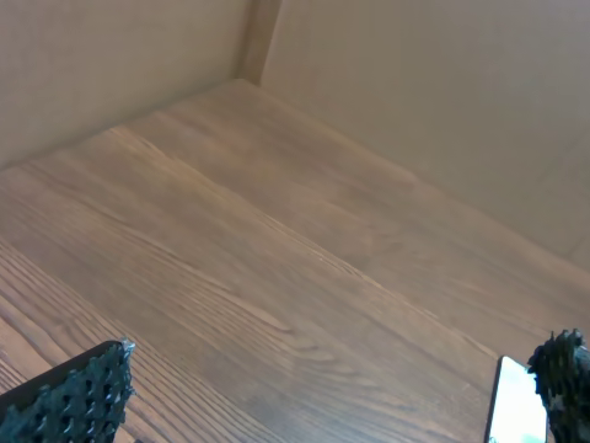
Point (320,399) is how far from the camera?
~466 mm

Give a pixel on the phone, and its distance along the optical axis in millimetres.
(518,400), 532 mm

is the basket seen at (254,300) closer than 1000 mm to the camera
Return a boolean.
I don't see any basket in this image.

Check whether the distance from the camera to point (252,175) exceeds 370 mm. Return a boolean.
true

